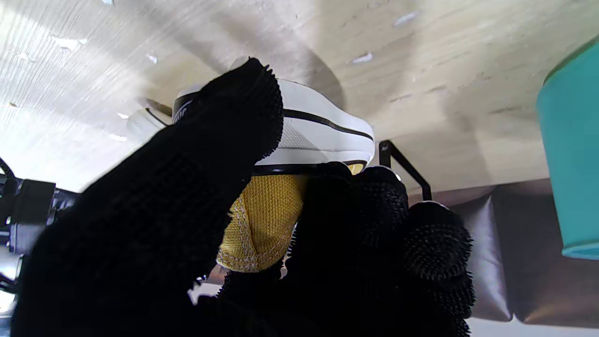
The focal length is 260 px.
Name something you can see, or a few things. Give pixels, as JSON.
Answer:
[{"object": "yellow heel cloth", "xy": [266, 220]}]

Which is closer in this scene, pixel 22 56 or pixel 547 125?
pixel 547 125

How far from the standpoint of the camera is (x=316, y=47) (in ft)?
0.721

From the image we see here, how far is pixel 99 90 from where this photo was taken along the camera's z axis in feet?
1.017

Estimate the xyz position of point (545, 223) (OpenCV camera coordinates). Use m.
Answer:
(0.390, 0.069, 0.389)

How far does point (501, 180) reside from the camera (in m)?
0.421

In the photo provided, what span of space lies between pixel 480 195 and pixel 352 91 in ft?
1.134

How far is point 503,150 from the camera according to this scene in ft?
1.106

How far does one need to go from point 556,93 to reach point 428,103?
98 millimetres

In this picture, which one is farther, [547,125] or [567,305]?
[567,305]

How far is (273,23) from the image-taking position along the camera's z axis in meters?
0.203

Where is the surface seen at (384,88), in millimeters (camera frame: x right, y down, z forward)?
(93, -92, 260)

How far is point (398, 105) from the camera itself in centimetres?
28.1

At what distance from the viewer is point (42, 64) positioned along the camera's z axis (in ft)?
0.896

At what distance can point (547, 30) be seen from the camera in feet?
0.595

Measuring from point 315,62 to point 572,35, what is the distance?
0.629ft

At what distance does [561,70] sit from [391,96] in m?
0.134
